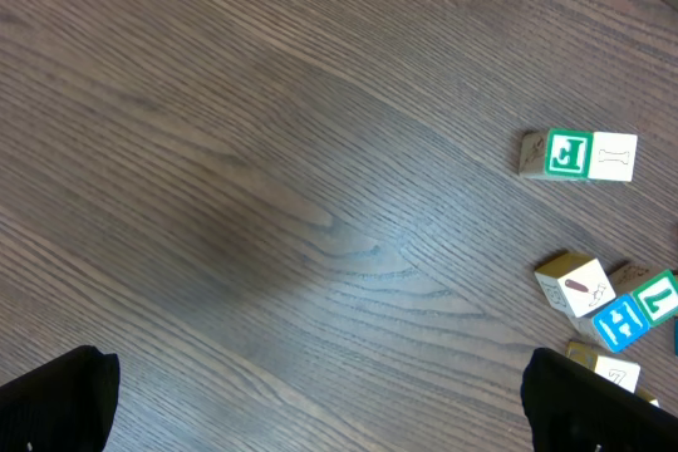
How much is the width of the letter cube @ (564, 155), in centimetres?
3.0cm
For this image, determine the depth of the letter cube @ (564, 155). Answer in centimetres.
26.3cm
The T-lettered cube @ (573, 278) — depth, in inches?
10.6in
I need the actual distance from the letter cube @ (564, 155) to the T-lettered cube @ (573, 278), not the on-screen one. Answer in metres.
0.082m
